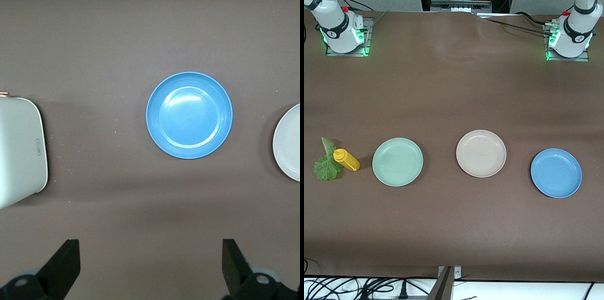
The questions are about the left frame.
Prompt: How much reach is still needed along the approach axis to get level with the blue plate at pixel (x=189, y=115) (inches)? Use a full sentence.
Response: The approach-axis offset between the TCP and the blue plate at pixel (x=189, y=115) is 16.4 inches.

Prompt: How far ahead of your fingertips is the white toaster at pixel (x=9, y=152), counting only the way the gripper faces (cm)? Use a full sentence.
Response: The along-axis distance from the fingertips to the white toaster at pixel (x=9, y=152) works out to 29.4 centimeters.

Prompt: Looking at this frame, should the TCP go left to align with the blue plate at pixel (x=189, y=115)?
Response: no

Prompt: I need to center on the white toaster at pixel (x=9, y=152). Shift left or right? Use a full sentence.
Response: Relative to the gripper, the white toaster at pixel (x=9, y=152) is on the left.

